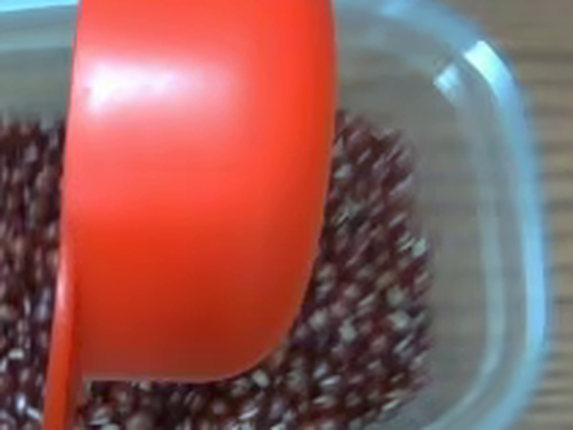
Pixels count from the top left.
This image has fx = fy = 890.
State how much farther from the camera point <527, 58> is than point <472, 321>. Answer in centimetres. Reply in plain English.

9.2 centimeters more distance.

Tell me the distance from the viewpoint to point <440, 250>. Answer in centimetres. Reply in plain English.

23.8 centimeters.

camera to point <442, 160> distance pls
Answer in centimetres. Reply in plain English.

Roughly 23.5 centimeters from the viewpoint.

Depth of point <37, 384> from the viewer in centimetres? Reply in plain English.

It's roughly 21.5 centimeters from the lens.

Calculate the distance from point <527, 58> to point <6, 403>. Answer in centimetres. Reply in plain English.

Looks like 19.6 centimeters.

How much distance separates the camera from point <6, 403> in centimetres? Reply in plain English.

The depth is 21.0 centimeters.

